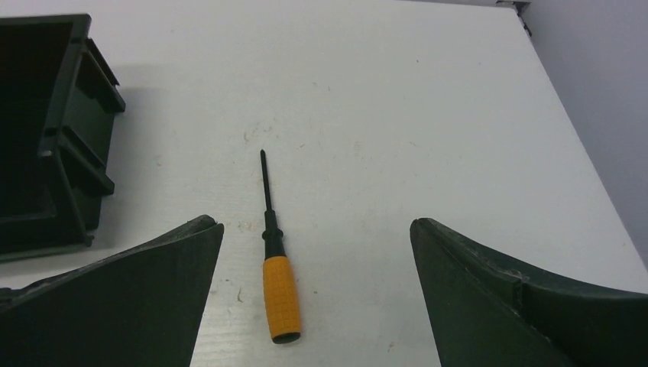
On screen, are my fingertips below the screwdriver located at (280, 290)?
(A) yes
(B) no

B

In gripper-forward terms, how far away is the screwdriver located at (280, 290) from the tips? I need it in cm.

0.5 cm

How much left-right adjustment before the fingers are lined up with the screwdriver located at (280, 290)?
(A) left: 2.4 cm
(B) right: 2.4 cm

A

